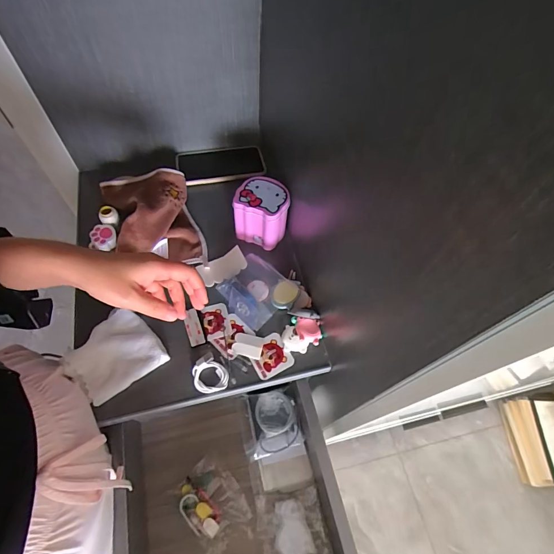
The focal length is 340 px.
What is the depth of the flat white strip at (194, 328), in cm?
51.9
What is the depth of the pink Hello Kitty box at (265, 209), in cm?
58.1
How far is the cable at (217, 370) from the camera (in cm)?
48.2
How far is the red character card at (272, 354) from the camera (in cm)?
51.2
